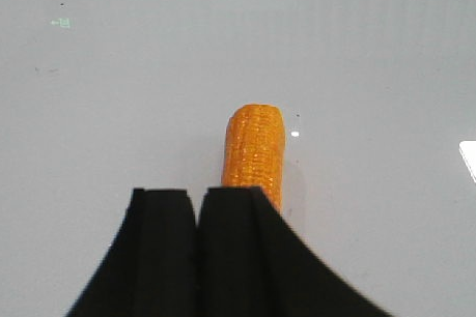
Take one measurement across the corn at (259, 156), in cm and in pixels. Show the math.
Actual size ≈ 3.9 cm
Opposite edges: (225, 155), (283, 158)
Size in the image = sqrt((283 - 225)^2 + (158 - 155)^2) = 58 px
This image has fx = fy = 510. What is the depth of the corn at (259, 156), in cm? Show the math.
Distance from the camera = focal length * actual size / size in the image = 510 * 3.9 / 58 = 34.3 cm
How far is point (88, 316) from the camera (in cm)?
7.7
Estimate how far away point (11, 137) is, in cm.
45.5
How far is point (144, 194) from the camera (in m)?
0.112
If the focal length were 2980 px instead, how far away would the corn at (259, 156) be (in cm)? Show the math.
Distance from the camera = focal length * actual size / size in the image = 2980 * 3.9 / 58 = 200.4 cm
